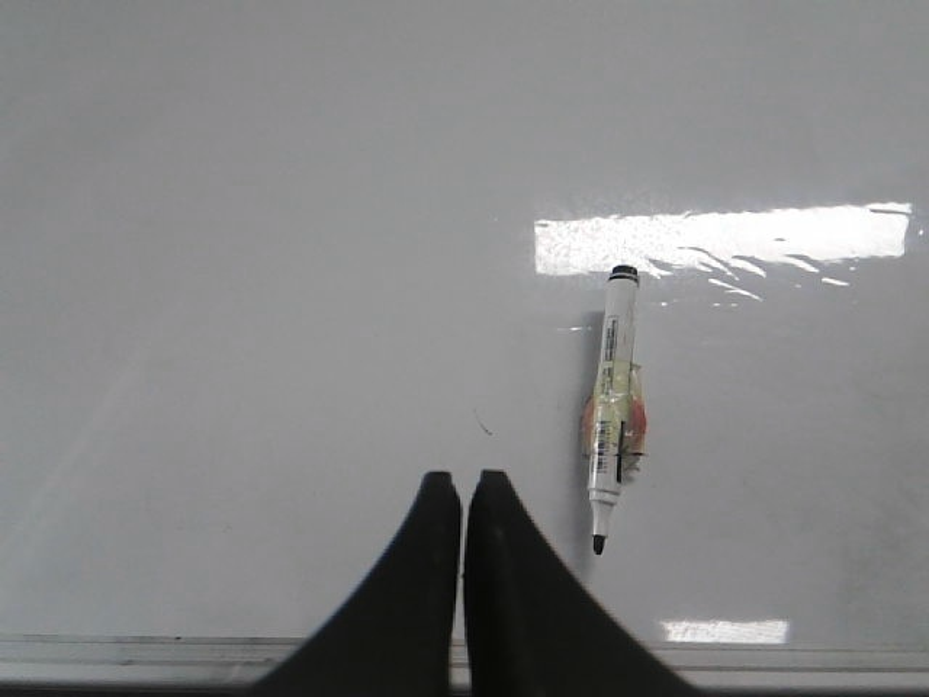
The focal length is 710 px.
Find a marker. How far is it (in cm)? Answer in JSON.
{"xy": [614, 371], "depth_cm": 33.6}
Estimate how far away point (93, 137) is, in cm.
42.8
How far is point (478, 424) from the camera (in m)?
0.352
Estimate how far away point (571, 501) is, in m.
0.336
